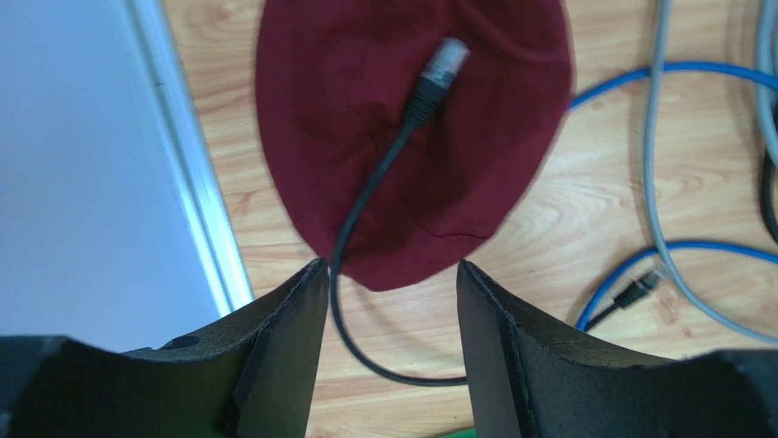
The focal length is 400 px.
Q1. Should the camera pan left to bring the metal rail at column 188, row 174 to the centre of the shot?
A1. Yes

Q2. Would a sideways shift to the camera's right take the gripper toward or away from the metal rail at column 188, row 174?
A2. Away from

